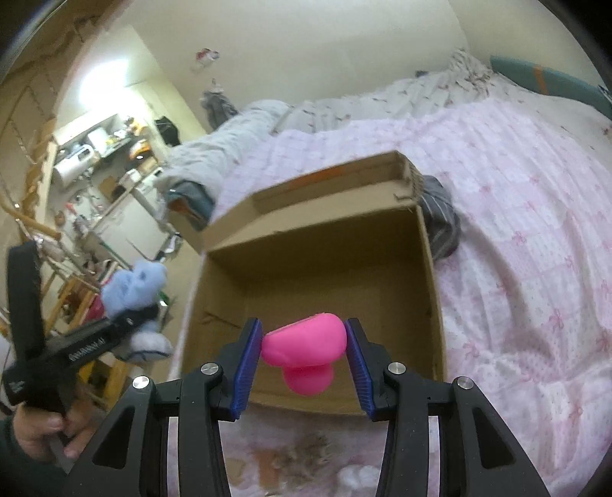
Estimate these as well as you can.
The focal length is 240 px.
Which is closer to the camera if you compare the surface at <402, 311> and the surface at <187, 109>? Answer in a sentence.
It looks like the surface at <402, 311> is nearer.
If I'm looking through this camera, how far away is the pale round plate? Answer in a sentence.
I can't answer that: there isn't a pale round plate in the photo.
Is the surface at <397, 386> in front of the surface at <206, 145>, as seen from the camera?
Yes
